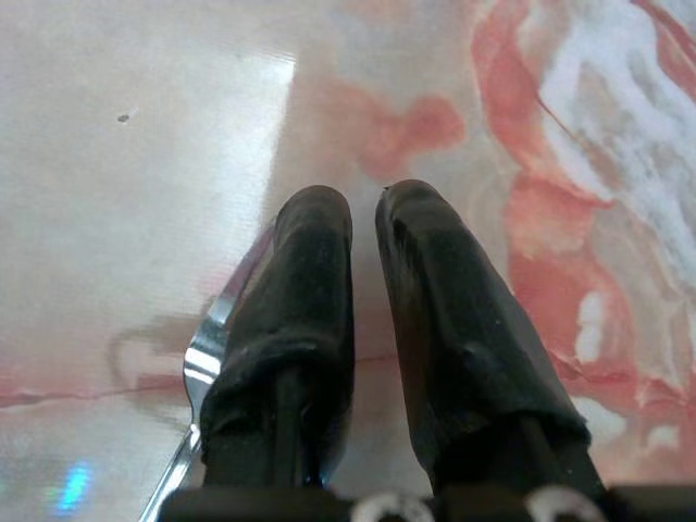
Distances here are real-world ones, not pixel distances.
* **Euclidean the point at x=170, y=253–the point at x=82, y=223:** 1 inch
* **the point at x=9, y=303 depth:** 4 inches
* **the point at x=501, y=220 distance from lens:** 6 inches
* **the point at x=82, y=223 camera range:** 4 inches
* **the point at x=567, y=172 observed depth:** 6 inches
